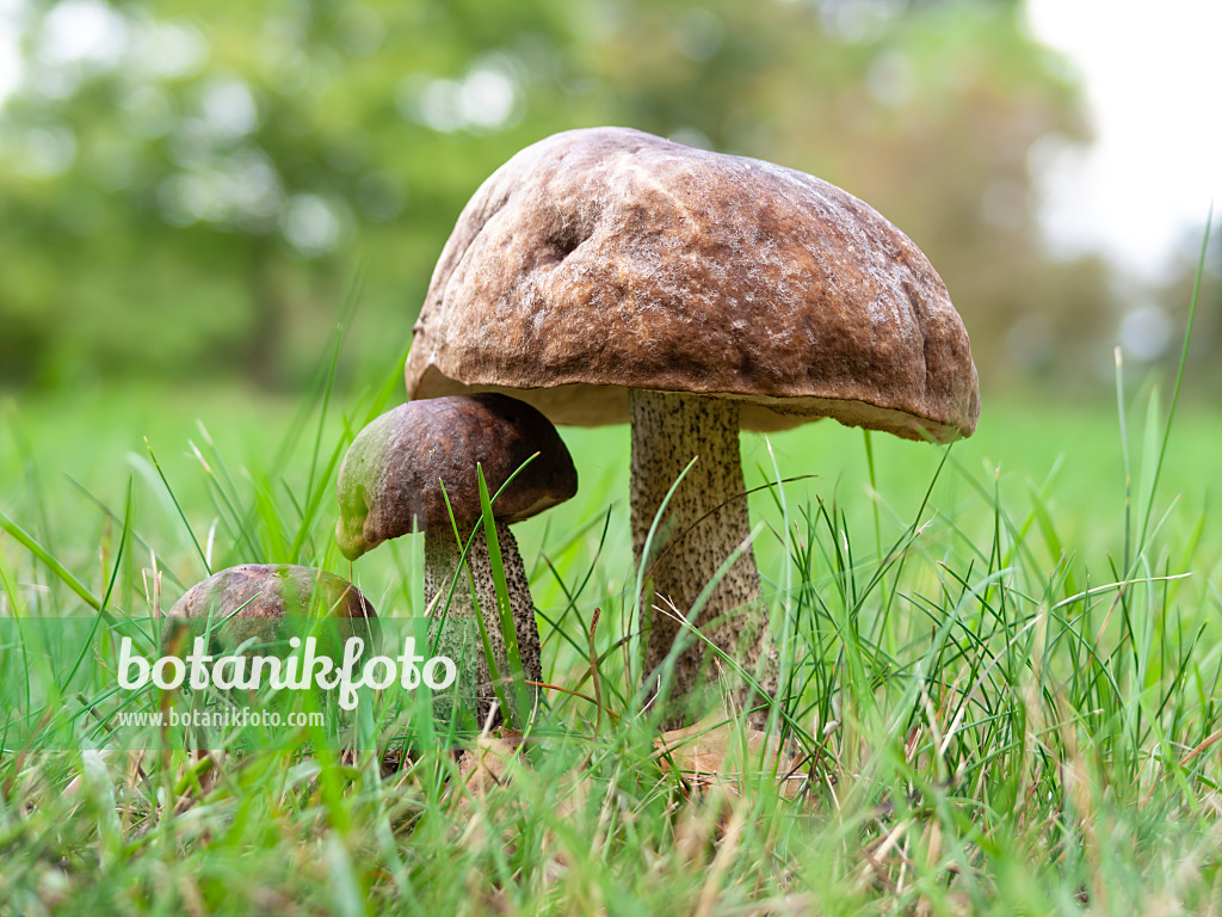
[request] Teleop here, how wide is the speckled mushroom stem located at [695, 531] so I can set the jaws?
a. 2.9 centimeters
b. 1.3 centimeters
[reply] a
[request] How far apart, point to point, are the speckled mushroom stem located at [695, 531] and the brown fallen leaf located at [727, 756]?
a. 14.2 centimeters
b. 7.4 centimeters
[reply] b
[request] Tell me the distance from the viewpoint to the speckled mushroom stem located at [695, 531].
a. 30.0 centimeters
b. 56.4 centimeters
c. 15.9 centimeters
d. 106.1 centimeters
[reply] a
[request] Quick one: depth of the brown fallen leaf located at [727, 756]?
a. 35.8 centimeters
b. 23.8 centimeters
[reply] b
